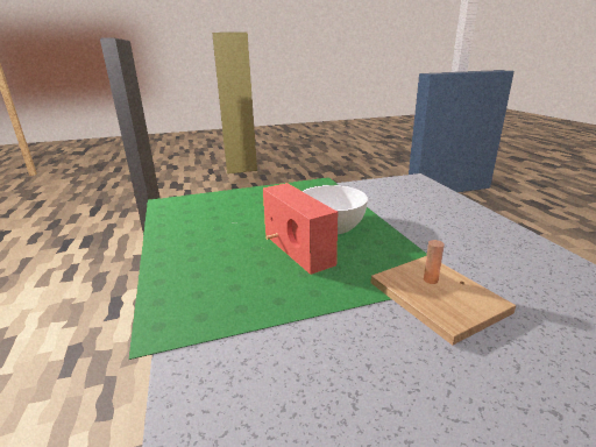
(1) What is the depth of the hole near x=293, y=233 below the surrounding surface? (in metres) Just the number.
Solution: 0.007
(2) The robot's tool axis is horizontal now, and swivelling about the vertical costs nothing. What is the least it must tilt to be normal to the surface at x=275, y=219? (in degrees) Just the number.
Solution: 0
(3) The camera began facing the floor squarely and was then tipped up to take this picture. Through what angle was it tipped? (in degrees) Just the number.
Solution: 65
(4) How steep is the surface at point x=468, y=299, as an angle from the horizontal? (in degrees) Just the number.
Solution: 0
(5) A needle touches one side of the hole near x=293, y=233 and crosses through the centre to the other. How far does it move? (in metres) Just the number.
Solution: 0.036
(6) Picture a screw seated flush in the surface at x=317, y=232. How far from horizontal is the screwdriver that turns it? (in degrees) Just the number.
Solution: 0
